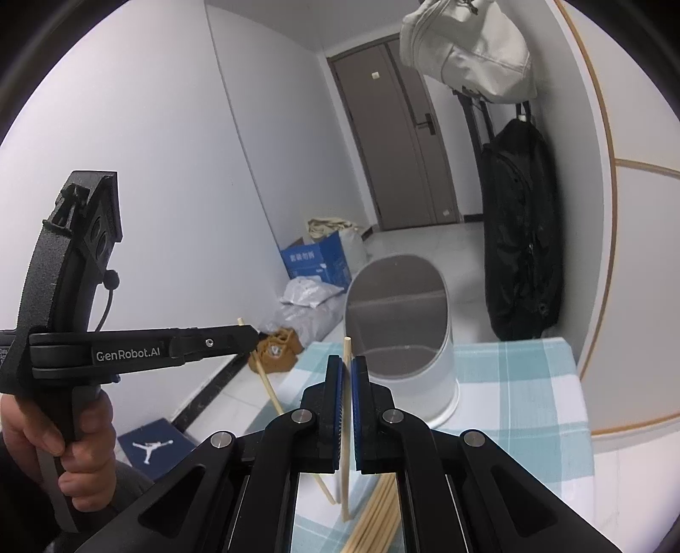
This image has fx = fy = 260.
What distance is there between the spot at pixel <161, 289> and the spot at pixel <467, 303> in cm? 137.6
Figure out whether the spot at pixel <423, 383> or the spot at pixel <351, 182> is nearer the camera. spot at pixel <423, 383>
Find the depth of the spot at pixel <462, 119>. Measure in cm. 178.5
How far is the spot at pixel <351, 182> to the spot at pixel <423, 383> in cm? 245.3
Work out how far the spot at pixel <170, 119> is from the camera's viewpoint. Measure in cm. 80.7
